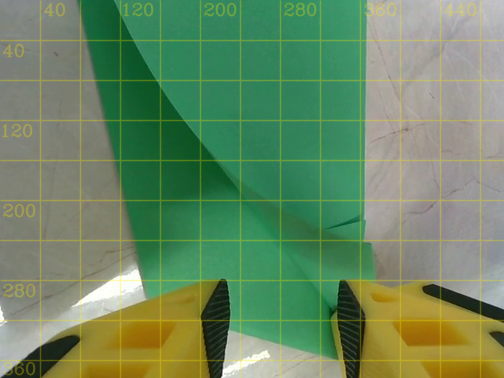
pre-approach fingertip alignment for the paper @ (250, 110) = 10 millimetres left; 38 millimetres up
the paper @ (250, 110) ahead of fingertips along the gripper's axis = 42 millimetres
